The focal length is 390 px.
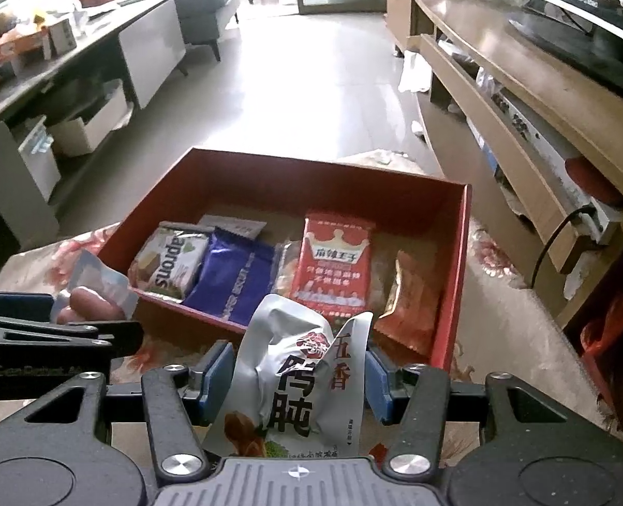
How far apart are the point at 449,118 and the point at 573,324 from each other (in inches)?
23.30

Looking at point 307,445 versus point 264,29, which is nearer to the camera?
point 307,445

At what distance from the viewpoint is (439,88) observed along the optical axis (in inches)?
33.45

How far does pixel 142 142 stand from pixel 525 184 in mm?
1084

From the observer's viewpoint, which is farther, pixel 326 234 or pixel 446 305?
pixel 326 234

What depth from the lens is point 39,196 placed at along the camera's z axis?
1.928 ft

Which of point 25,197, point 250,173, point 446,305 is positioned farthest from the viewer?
point 25,197

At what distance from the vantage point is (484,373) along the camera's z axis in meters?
0.259

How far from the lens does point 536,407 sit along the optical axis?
0.074 metres

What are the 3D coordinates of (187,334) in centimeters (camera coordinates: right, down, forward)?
(-8.9, 5.8, 26.3)

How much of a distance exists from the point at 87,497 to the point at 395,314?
0.241 meters

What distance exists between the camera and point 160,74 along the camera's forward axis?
117.0 cm

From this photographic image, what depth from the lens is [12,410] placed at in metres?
0.252

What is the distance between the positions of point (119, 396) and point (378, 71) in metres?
1.523

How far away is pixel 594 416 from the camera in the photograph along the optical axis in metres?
0.219

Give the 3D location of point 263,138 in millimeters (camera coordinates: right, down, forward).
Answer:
(-133, -320, 1046)

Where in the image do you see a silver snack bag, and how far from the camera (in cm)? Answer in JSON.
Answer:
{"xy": [293, 376], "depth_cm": 12.2}

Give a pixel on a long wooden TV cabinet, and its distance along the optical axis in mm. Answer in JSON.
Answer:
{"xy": [531, 82], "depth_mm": 372}

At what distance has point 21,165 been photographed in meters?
0.534

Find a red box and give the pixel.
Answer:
(450, 270)
